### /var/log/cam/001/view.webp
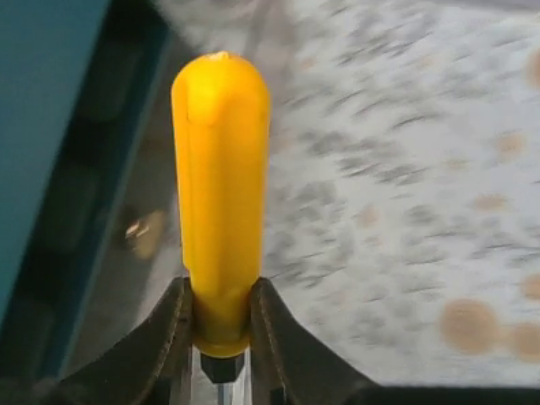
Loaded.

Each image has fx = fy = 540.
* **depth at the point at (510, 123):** 41.9 cm.
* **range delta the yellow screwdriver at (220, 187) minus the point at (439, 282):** -29.7 cm.
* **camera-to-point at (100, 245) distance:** 38.8 cm.
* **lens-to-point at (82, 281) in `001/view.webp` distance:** 38.6 cm.
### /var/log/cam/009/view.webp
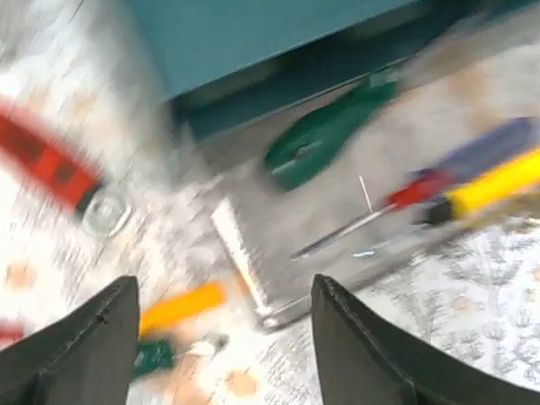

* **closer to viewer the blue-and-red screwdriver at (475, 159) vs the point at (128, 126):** The blue-and-red screwdriver at (475, 159).
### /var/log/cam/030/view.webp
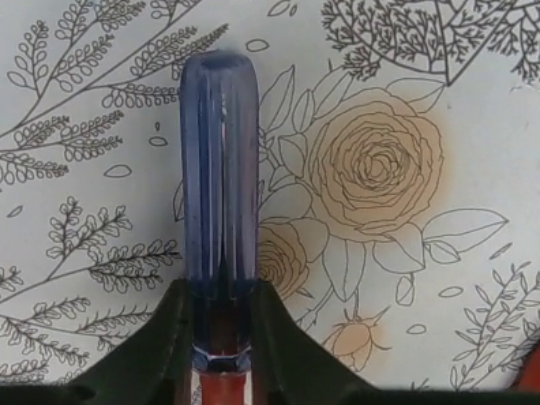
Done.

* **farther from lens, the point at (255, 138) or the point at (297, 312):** The point at (297, 312).
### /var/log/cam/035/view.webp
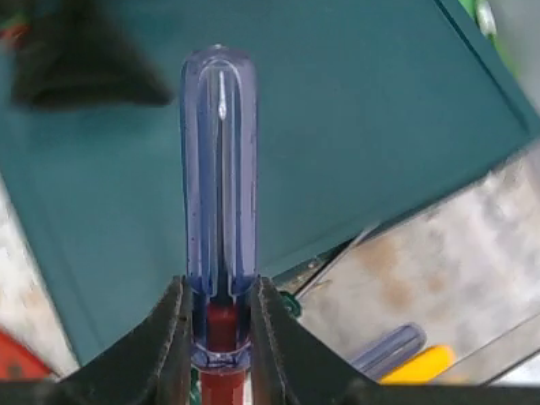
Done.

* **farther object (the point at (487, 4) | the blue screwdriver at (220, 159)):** The point at (487, 4).
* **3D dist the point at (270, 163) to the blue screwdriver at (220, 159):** 21.0 cm.
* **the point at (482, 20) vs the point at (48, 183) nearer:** The point at (48, 183).
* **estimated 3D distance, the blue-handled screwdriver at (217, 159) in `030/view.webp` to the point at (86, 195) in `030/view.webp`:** 3.9 cm.
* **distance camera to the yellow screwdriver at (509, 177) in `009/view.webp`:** 31.9 cm.
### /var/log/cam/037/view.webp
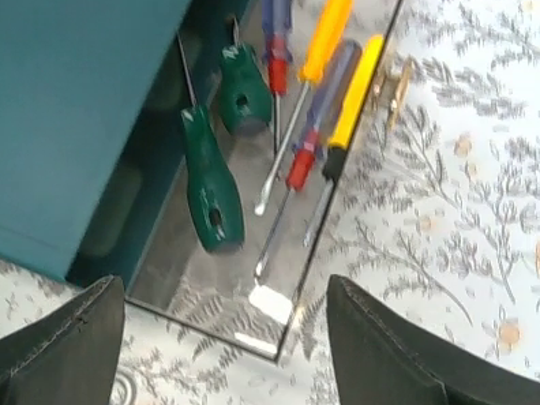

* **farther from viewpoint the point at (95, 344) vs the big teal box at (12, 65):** The big teal box at (12, 65).
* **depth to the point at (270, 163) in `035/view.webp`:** 33.1 cm.
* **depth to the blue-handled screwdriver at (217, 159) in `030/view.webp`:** 12.4 cm.
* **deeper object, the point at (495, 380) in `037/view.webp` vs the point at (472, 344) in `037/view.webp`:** The point at (472, 344) in `037/view.webp`.
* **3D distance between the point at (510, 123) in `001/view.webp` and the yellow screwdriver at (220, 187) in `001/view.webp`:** 36.8 cm.
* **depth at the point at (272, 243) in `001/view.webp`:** 44.9 cm.
